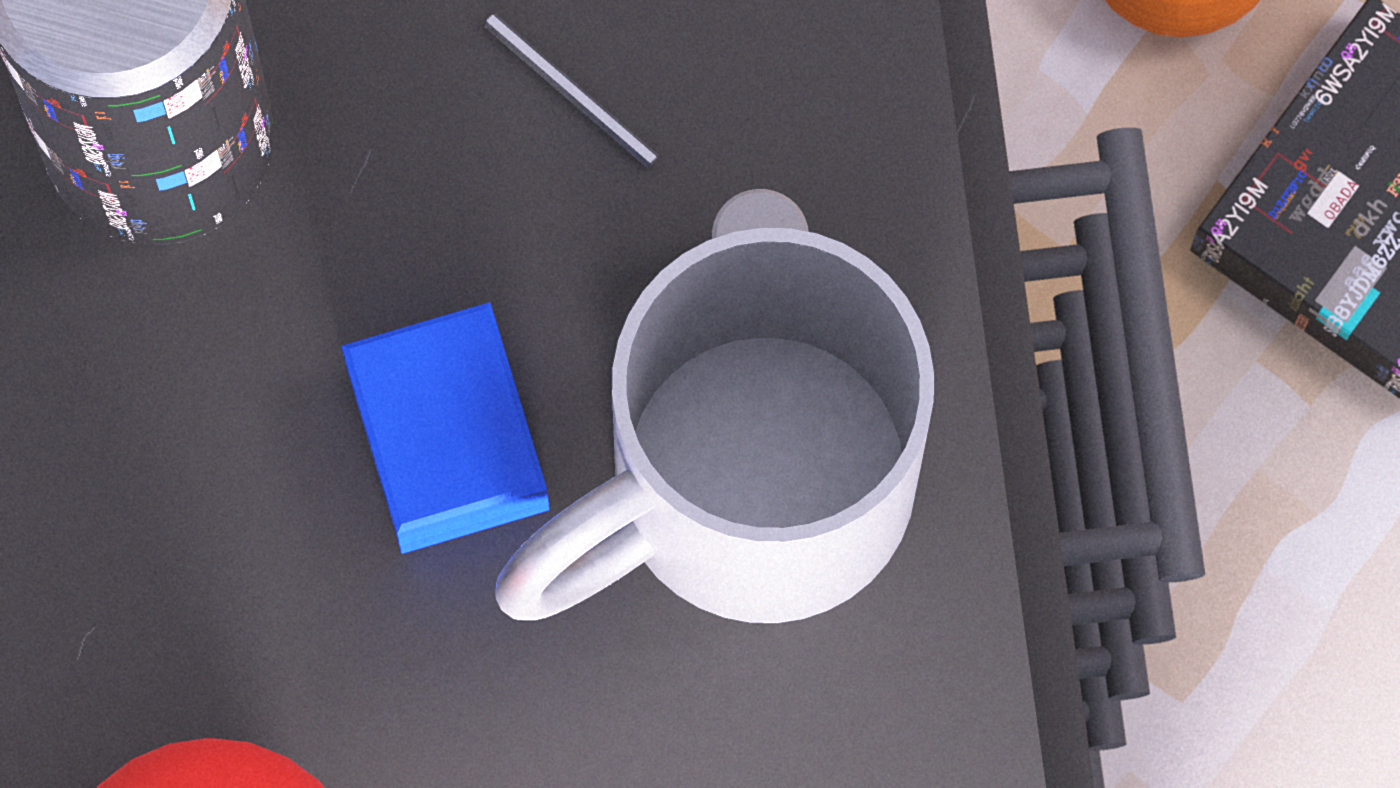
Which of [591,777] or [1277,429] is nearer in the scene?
[591,777]

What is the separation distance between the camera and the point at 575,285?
4.490 ft

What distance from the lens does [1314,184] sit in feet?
5.833

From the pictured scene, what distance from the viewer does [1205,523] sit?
5.856ft

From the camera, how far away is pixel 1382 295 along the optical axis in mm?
1771

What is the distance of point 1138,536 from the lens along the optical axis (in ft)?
4.593

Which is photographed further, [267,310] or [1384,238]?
[1384,238]

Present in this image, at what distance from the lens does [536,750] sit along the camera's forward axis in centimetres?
134.5

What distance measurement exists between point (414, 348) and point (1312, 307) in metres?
0.496

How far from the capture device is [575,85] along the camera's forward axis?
4.514 ft

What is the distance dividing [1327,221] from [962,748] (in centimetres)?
46.6

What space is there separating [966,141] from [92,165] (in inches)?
8.38

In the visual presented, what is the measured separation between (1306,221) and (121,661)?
53.8cm

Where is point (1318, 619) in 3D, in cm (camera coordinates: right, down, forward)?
(18.3, 6.7, 177.9)

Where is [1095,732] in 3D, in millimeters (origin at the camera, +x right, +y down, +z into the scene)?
(108, 92, 1637)

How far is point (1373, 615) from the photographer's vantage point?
5.837 feet
